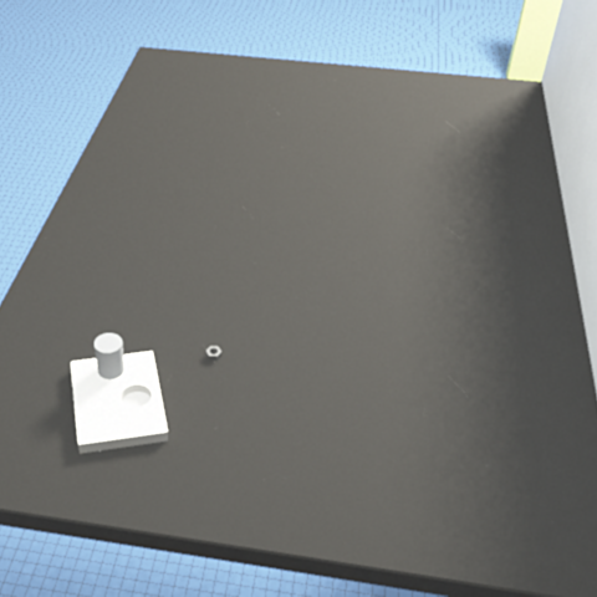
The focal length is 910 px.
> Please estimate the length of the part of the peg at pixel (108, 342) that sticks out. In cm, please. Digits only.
4
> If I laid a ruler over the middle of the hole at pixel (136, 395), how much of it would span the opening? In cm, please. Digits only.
4
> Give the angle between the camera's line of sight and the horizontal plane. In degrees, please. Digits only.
41
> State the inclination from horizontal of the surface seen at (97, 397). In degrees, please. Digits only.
0
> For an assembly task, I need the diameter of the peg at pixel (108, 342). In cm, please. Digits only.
3
